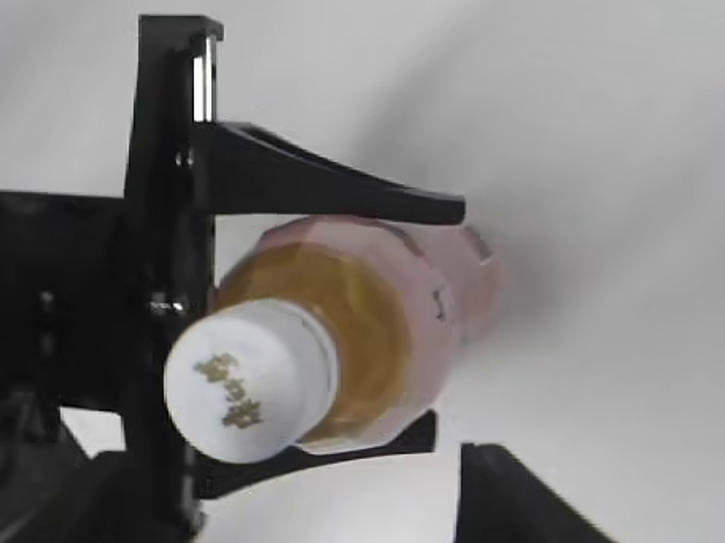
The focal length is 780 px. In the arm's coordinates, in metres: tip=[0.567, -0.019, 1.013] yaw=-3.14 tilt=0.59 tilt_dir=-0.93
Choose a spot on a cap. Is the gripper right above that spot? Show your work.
Cap: at (252, 381)
Where the gripper would land: (433, 437)
Error right in the picture ≈ -0.014 m
Error up in the picture ≈ 0.018 m
Picture right, in the arm's axes = (cos(yaw), sin(yaw)) = (cos(-3.14), sin(-3.14)) = (-1.000, -0.002)
Picture up, in the arm's axes = (-sin(yaw), cos(yaw)) = (0.002, -1.000)
Move = error right · picture right + error up · picture up = -0.014 · (-1.000, -0.002) + 0.018 · (0.002, -1.000) = (0.014, -0.018) m
Target = tip + move = (0.567, -0.019) + (0.014, -0.018) = (0.581, -0.037) m
Distance to move = √(0.014² + (-0.018)²) = 0.023 m
Lined up (within 0.02 m)? 0.023 ≥ 0.02, so no
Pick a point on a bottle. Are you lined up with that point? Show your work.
Bottle: at (382, 327)
Where the gripper would land: (433, 437)
Error right in the picture ≈ 0.000 m
Error up in the picture ≈ 0.029 m
Picture right, in the arm's axes = (cos(yaw), sin(yaw)) = (cos(-3.14), sin(-3.14)) = (-1.000, -0.002)
Picture up, in the arm's axes = (-sin(yaw), cos(yaw)) = (0.002, -1.000)
Move = error right · picture right + error up · picture up = 0.000 · (-1.000, -0.002) + 0.029 · (0.002, -1.000) = (0.000, -0.029) m
Target = tip + move = (0.567, -0.019) + (0.000, -0.029) = (0.567, -0.048) m
Distance to move = √(0.000² + (-0.029)²) = 0.029 m
Lined up (within 0.02 m)? 0.029 ≥ 0.02, so no
